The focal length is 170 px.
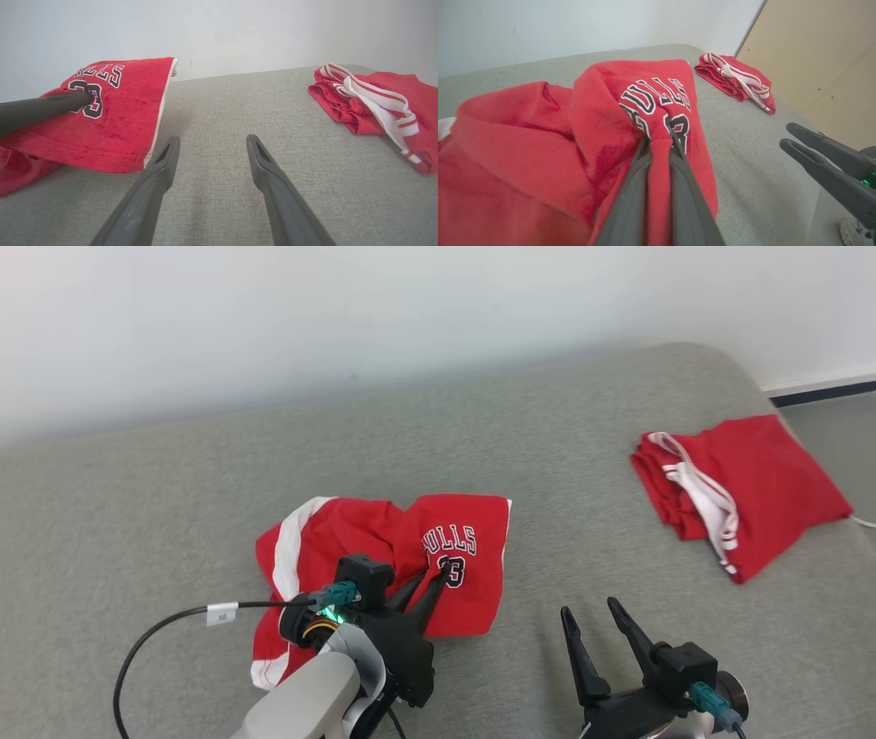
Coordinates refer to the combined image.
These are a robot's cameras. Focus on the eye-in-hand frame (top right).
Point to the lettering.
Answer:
[665, 100]

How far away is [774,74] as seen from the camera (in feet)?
2.864

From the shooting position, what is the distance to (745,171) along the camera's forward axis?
234mm

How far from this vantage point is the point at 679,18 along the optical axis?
24.30 inches

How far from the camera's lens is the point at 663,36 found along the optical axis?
2.053 ft

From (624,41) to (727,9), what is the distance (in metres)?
0.567

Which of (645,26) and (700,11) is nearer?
(645,26)

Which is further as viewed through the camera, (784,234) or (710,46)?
(710,46)

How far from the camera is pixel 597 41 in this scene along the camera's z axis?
1.577 feet

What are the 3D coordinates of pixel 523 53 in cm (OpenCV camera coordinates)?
(-31.7, -18.4, 38.0)

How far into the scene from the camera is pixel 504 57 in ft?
1.177

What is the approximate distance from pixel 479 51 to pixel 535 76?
0.705ft

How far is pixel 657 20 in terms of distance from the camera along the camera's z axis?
56.2 cm

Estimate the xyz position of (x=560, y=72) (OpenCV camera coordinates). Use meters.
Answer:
(-0.163, -0.098, 0.275)

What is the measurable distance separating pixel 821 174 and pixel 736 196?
91 mm

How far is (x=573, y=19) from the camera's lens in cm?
40.3

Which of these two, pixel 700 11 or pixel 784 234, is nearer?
pixel 784 234

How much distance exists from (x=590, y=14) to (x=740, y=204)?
532mm
